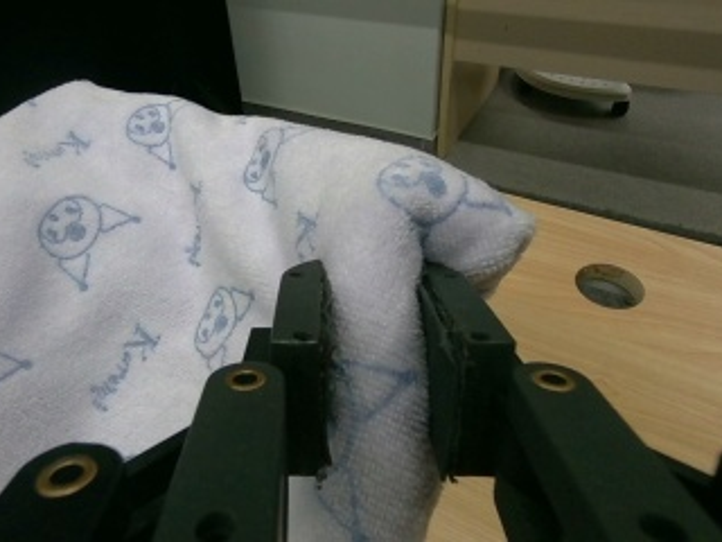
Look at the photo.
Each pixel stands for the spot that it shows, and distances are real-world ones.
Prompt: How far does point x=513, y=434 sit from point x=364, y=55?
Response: 1536 mm

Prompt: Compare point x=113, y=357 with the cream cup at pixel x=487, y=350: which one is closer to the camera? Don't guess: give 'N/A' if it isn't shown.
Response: N/A

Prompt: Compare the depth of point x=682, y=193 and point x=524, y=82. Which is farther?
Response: The farther one is point x=524, y=82.

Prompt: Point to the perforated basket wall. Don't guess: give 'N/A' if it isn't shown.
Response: N/A

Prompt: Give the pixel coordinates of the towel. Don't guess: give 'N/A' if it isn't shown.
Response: x=380, y=328

